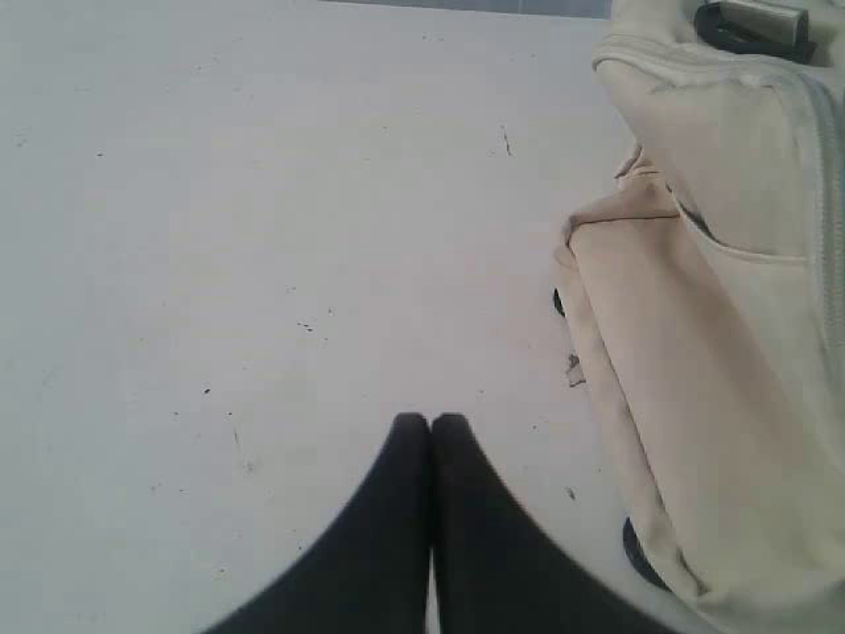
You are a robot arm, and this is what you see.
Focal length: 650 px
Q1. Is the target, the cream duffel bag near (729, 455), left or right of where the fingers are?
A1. right

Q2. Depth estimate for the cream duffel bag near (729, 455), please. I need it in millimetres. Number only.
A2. 238

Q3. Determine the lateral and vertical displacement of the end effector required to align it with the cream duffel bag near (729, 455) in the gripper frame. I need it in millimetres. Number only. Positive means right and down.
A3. [111, 69]

